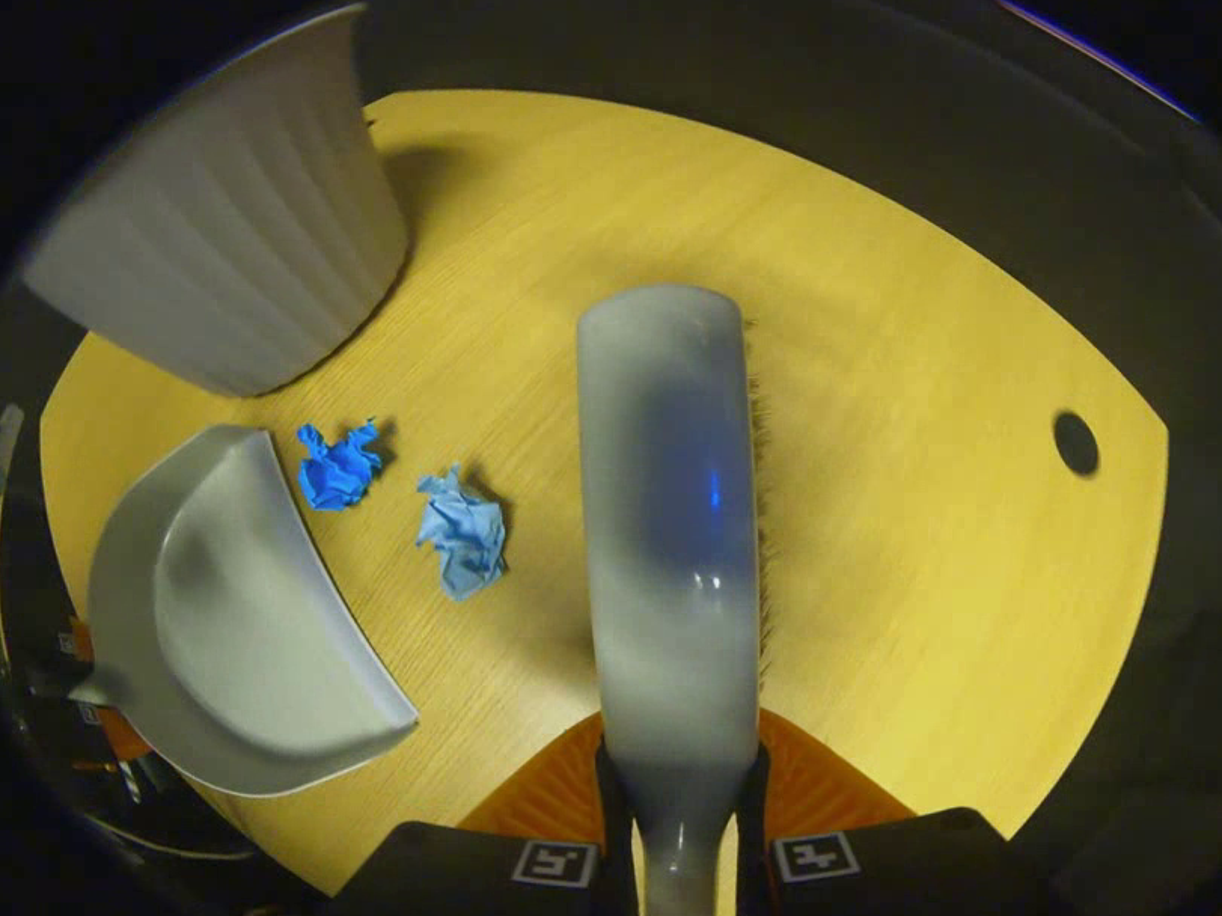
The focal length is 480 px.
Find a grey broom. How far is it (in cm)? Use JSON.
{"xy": [671, 520], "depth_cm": 9.7}
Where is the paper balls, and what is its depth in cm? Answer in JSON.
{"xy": [338, 467], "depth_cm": 19.8}
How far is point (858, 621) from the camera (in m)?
0.213
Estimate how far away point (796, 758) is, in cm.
10.5
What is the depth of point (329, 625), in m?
0.202
